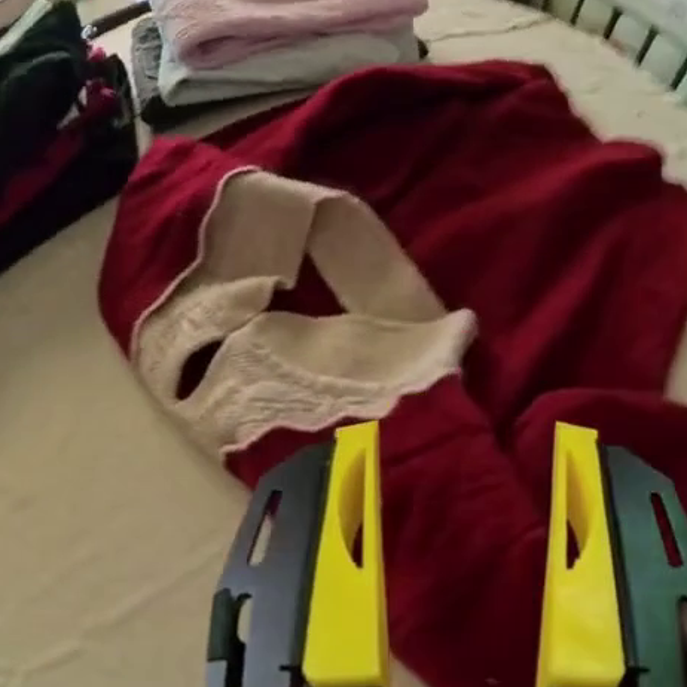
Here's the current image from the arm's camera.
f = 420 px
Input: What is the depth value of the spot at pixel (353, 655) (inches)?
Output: The spot at pixel (353, 655) sits about 2.3 inches away.
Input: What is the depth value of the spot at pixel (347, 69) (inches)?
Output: The spot at pixel (347, 69) sits about 15.8 inches away.
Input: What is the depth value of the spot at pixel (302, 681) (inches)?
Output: The spot at pixel (302, 681) sits about 2.3 inches away.
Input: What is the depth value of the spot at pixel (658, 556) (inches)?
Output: The spot at pixel (658, 556) sits about 2.3 inches away.
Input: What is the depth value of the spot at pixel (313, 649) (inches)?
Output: The spot at pixel (313, 649) sits about 2.4 inches away.
